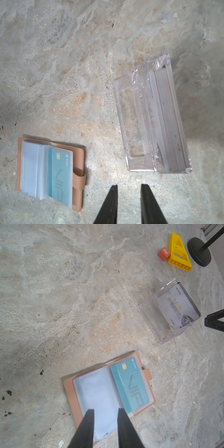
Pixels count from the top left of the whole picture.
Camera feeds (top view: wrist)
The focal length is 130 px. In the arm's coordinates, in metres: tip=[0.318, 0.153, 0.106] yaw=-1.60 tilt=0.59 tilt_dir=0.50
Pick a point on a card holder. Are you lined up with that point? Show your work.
Card holder: at (78, 155)
Spot straight below the gripper: (151, 157)
Error right in the image ~ -0.126 m
Error up in the image ~ -0.006 m
Image right, in the arm's axes = (cos(yaw), sin(yaw)) = (cos(-1.60), sin(-1.60)) = (-0.029, -1.000)
Image up, in the arm's axes = (-sin(yaw), cos(yaw)) = (1.000, -0.029)
Move = error right * image right + error up * image up = -0.126 * (-0.029, -1.000) + (-0.006) * (1.000, -0.029) = (-0.002, 0.126) m
Target = tip + move = (0.318, 0.153) + (-0.002, 0.126) = (0.316, 0.279) m
Length of the move = sqrt((-0.002)**2 + 0.126**2) = 0.126 m
Lined up (within 0.02 m)? 0.126 >= 0.02, so no
